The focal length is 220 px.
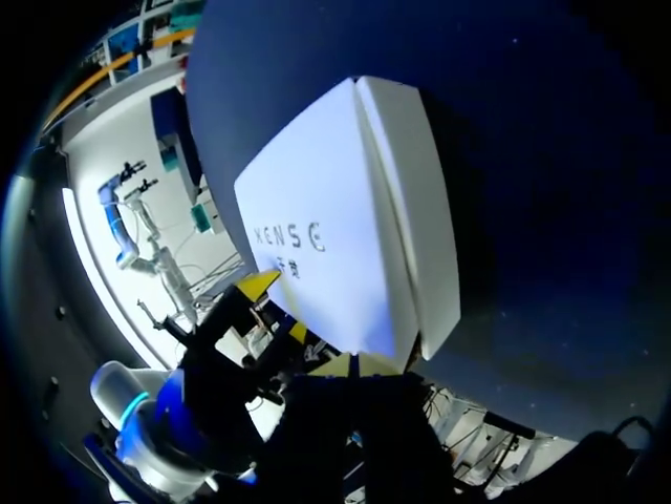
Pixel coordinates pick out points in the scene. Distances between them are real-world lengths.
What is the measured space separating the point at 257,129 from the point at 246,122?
0.03 metres

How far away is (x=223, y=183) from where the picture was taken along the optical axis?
383mm

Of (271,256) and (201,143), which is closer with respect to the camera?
(271,256)

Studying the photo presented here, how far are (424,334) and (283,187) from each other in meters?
0.11

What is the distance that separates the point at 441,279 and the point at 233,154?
34.3 cm

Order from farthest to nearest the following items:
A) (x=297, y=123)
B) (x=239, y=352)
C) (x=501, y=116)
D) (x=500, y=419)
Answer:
(x=239, y=352) > (x=500, y=419) > (x=297, y=123) > (x=501, y=116)

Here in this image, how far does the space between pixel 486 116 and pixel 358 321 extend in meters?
0.11

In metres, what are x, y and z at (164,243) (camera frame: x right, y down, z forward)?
(-2.419, -0.337, 2.071)

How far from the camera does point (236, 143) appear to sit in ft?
0.81

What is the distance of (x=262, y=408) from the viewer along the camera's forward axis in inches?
112.80

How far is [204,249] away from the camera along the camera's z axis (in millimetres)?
2488

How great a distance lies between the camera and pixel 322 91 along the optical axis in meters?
0.11

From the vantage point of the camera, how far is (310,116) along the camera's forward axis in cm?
7.6

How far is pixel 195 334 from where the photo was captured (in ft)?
0.43

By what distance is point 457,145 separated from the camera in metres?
0.08

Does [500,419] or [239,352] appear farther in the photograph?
[239,352]

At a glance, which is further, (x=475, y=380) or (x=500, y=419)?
(x=500, y=419)

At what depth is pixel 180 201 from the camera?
2091mm

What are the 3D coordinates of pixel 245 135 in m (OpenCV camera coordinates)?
(-0.132, -0.167, 0.217)

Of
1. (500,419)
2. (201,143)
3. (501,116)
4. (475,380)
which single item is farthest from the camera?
(500,419)

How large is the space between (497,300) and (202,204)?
2.90 m

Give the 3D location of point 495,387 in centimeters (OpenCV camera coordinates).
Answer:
(12.5, 10.2, 13.8)

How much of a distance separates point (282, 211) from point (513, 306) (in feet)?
0.49
